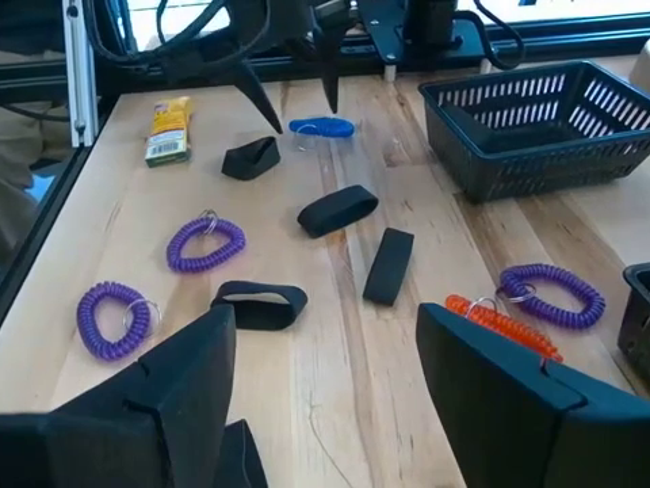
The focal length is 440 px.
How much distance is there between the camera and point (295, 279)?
289 millimetres

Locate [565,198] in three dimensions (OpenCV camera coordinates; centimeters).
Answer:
(18.1, -3.4, 34.4)

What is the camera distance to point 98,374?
9.43 inches

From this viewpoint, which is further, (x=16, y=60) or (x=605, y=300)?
(x=16, y=60)

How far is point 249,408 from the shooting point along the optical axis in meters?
0.227

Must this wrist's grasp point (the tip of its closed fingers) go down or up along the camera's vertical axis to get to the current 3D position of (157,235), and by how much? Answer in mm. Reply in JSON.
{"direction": "up", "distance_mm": 25}

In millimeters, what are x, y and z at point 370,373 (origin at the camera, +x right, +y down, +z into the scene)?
(24, 70, 242)

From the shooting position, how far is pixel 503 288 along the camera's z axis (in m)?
0.280

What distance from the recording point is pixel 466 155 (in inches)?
12.37

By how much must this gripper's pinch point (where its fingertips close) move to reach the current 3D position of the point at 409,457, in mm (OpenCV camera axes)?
(37, 83, 101)

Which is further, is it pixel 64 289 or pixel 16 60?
pixel 16 60

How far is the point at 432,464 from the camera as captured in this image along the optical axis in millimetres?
209

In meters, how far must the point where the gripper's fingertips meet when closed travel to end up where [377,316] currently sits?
0.164

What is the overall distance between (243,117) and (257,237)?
17.9cm

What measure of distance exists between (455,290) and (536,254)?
0.221 ft

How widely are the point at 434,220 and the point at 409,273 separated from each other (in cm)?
5.7

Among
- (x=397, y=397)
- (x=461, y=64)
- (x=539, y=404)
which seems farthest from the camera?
(x=461, y=64)

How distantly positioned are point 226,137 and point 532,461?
0.393m

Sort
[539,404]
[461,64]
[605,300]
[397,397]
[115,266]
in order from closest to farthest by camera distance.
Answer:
1. [539,404]
2. [397,397]
3. [605,300]
4. [115,266]
5. [461,64]

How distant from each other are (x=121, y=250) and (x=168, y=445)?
0.919 ft

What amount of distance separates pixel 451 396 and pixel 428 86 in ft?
1.054

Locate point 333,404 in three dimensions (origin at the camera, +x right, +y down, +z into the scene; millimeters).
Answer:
(4, 83, 229)

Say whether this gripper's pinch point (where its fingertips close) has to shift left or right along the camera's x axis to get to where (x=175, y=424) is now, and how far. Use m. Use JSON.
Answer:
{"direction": "left", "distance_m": 0.024}

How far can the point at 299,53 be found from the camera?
18.94 inches

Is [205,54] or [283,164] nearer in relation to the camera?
[205,54]

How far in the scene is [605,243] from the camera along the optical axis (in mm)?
310

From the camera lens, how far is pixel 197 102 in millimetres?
465
